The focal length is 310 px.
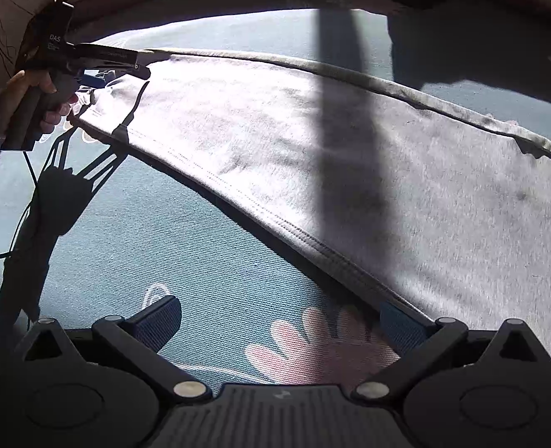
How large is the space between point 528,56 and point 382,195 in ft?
1.404

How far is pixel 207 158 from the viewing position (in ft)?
0.972

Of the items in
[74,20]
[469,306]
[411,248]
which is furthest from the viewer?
[74,20]

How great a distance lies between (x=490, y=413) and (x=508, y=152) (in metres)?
0.301

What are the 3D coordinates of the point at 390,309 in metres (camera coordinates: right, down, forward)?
(0.046, 0.034, 0.115)

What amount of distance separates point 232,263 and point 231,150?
11.9cm

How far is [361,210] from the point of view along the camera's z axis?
24.2 centimetres

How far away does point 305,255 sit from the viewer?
231 mm

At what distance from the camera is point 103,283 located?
0.818ft

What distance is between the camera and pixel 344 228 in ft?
0.777

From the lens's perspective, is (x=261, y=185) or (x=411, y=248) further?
(x=261, y=185)

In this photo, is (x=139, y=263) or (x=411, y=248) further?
(x=139, y=263)

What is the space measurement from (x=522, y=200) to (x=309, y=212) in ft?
0.663

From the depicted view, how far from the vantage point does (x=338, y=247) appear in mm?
230

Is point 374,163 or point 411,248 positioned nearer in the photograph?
point 411,248

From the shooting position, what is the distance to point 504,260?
199 millimetres

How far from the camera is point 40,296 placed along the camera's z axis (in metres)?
0.254

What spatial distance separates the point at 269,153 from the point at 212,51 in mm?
232

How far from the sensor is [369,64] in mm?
336

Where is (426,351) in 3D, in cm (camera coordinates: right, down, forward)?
(3.8, 3.2, 6.7)

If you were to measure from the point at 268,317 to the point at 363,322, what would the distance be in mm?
68

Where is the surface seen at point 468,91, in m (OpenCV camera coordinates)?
(0.229, -0.160, 0.295)

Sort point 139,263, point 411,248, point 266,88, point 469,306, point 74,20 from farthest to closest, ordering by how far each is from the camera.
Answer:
point 74,20
point 266,88
point 139,263
point 411,248
point 469,306
